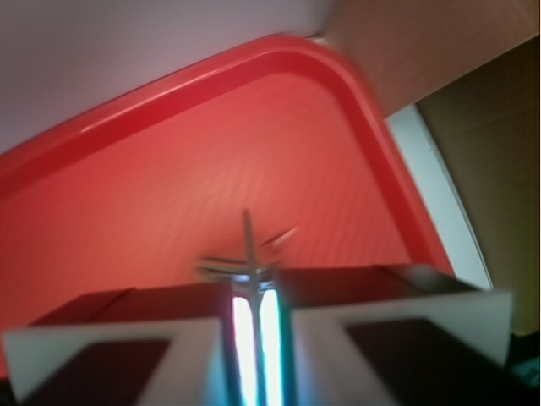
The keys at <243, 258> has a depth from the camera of 7.3 inches.
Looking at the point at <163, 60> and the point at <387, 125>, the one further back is the point at <387, 125>.
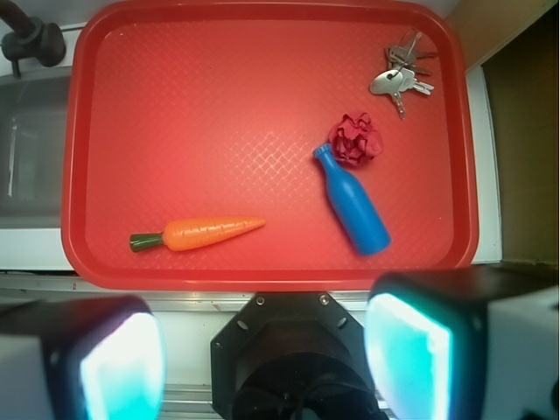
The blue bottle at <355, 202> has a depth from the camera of 10.4 inches.
